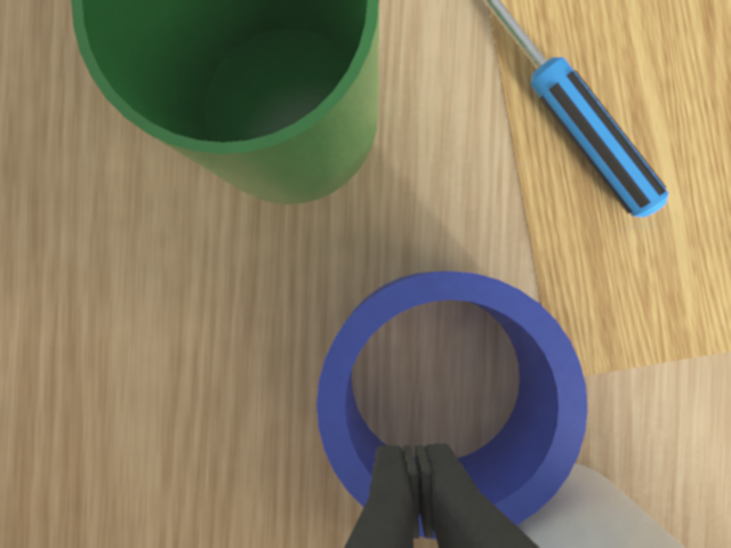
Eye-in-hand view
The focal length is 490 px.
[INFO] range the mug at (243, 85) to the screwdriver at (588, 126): 5.9 inches
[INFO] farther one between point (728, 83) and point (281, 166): Point (728, 83)
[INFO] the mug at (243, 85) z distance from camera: 8.7 inches
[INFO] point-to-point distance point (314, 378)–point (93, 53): 5.9 inches
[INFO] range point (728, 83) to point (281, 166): 8.1 inches
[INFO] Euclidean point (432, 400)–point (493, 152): 4.6 inches
